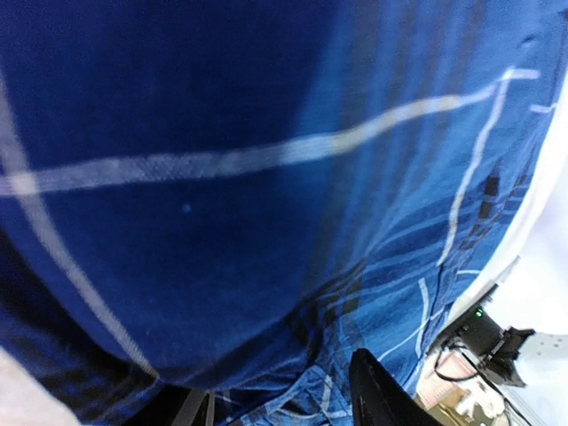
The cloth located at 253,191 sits 69 millimetres from the gripper's fingertips.
